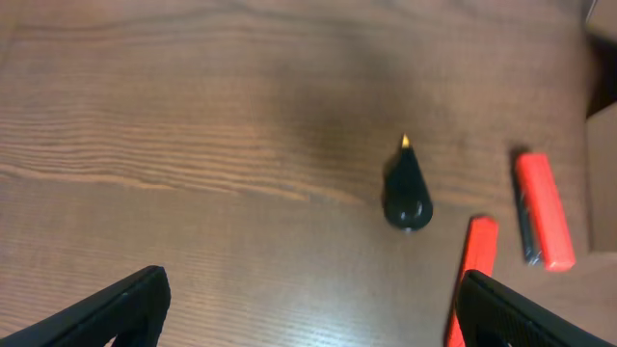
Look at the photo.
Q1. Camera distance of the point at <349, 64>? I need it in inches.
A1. Around 14.5 in.

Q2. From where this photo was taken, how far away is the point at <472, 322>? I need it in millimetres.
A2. It's about 86 mm away.

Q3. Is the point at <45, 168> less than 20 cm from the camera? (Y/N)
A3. N

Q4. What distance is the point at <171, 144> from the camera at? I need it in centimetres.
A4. Roughly 37.5 cm from the viewpoint.

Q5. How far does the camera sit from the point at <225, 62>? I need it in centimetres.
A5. Roughly 39.1 cm from the viewpoint.

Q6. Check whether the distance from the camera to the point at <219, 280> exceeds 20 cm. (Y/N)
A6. Y

